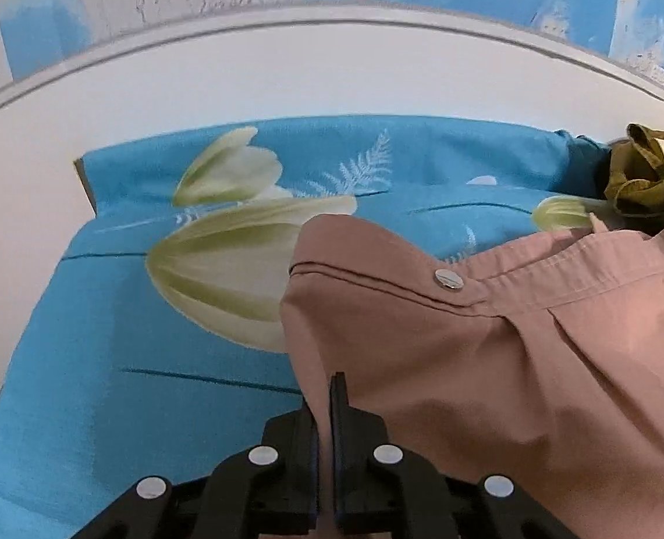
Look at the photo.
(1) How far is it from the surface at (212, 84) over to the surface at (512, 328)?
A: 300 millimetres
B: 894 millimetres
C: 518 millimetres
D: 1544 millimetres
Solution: A: 300 millimetres
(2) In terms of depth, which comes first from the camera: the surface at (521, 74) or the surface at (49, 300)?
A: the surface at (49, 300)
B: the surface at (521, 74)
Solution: A: the surface at (49, 300)
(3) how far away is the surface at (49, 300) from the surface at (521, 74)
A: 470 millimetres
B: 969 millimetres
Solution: A: 470 millimetres
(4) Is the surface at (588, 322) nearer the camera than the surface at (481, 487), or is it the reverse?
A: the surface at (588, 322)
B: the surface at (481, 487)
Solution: B: the surface at (481, 487)
